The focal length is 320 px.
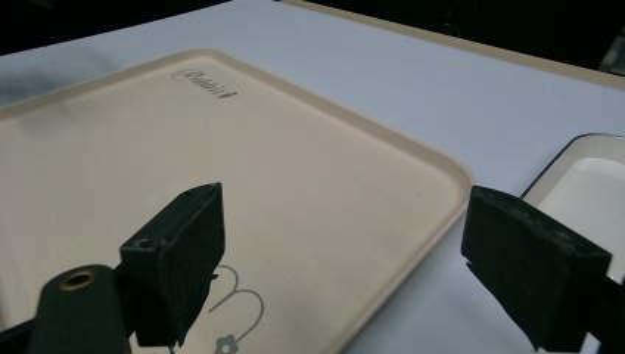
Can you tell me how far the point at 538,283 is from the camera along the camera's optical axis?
0.222ft

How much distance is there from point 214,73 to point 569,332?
15.24 inches

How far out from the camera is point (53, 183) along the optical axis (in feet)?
0.810

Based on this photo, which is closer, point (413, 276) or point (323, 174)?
point (413, 276)

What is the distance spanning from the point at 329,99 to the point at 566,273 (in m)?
0.255

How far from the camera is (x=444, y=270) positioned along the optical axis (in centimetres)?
17.7

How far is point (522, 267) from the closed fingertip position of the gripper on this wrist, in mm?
58

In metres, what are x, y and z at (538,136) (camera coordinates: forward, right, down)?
(0.259, 0.185, -0.033)

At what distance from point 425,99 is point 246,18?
0.362m

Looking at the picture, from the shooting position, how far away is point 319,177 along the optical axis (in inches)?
9.22

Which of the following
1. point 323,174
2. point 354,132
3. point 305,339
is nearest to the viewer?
point 305,339

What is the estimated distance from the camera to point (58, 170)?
0.850 ft

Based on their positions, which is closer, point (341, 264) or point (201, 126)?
point (341, 264)

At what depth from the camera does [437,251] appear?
0.186 metres

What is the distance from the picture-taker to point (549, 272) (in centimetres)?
6.5

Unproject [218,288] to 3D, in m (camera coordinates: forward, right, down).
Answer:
(0.174, -0.050, 0.061)

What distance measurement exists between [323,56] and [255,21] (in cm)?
18.9

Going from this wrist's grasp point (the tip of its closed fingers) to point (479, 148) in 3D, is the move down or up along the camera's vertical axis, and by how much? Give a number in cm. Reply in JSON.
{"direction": "up", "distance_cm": 2.9}

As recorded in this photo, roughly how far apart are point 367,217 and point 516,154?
136 millimetres

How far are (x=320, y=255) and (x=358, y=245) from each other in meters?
0.023

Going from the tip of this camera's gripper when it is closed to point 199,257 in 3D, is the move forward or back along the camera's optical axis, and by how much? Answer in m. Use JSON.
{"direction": "back", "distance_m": 0.034}

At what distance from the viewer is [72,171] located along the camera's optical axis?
10.11 inches

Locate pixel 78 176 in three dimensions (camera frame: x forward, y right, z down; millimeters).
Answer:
(252, -185, 0)

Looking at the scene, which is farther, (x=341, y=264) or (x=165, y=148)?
(x=165, y=148)

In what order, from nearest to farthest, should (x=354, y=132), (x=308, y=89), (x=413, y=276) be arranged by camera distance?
(x=413, y=276) < (x=354, y=132) < (x=308, y=89)

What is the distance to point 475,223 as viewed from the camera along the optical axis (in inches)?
3.41

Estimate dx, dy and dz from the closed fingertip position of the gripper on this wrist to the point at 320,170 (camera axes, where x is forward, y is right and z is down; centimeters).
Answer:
(12.7, -0.2, -1.1)
